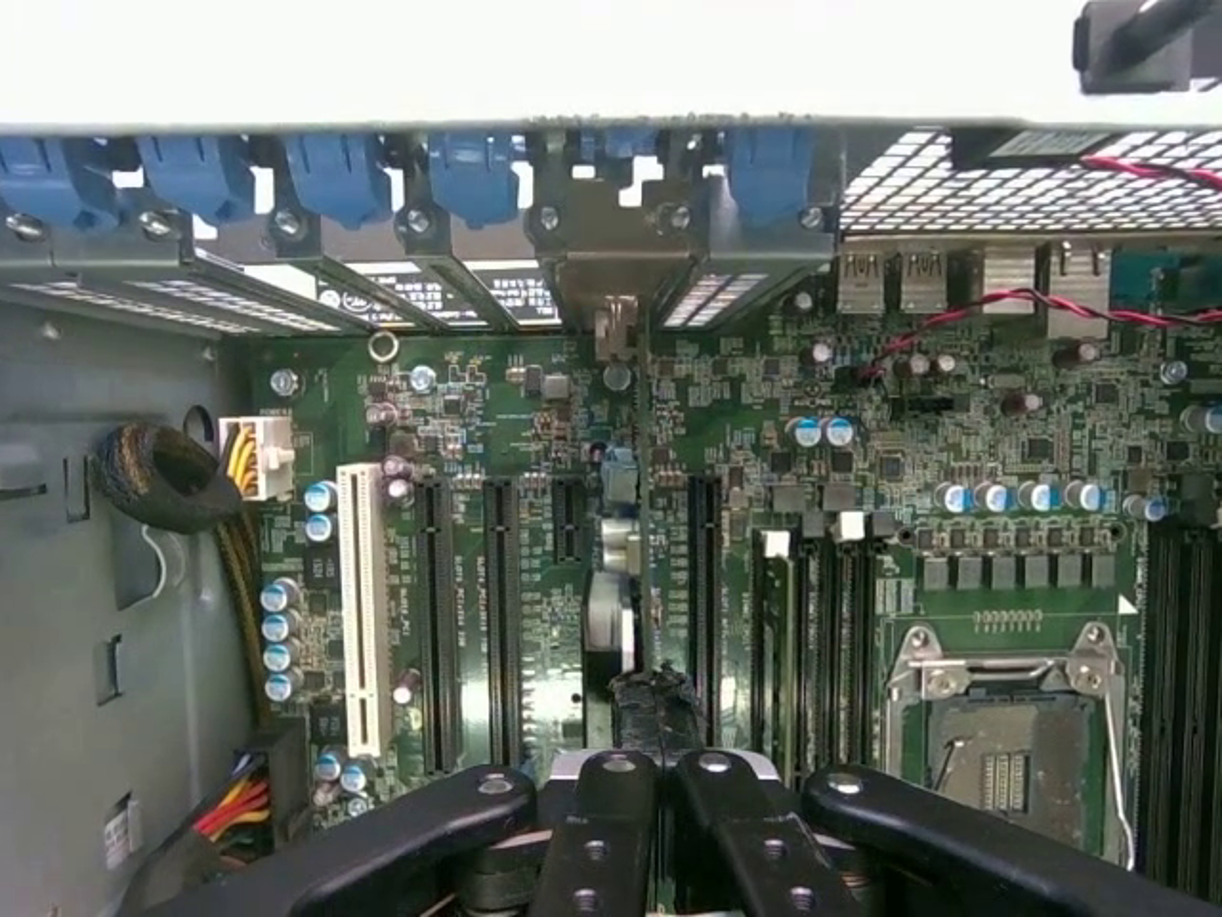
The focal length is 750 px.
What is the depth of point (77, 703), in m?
0.161
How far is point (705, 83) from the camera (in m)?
0.076
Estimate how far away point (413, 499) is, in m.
0.226
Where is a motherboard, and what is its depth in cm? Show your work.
Position in the image: (884, 554)
Opposite edges: (261, 540), (1148, 580)
Span in the image = sqrt((1148 - 261)^2 + (580 - 540)^2) = 888 px
Actual span: about 27.5 cm
Distance from the camera = focal length * actual span / span in the image = 750 * 27.5 / 888 = 23.2 cm
